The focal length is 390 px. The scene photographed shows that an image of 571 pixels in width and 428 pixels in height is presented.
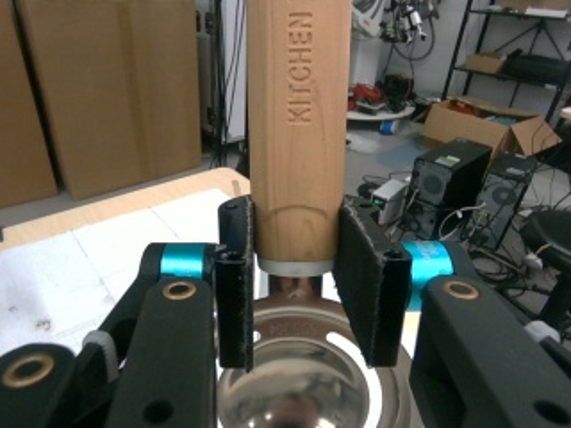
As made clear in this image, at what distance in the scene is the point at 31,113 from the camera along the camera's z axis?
1665 millimetres

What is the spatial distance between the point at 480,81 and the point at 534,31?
39.0cm

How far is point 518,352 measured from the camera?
0.054 metres

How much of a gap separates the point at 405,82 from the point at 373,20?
0.613 meters

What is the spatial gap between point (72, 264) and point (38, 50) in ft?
4.719

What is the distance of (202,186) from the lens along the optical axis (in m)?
0.745

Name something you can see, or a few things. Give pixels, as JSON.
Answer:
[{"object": "steel bowl", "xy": [297, 375]}]

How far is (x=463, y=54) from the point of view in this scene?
9.331 feet

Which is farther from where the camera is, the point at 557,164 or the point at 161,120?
the point at 557,164

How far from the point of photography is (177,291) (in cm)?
6.6

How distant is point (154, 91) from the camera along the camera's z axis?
1.900 m

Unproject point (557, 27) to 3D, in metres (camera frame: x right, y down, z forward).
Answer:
(1.630, -1.125, 2.459)

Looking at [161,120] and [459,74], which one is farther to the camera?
[459,74]

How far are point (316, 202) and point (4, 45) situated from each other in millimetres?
1961

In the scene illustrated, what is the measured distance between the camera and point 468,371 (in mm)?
53

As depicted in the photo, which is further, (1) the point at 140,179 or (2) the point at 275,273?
(1) the point at 140,179

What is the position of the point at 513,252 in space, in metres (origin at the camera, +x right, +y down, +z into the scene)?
(0.927, 0.157, 1.660)

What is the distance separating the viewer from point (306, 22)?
0.284 ft
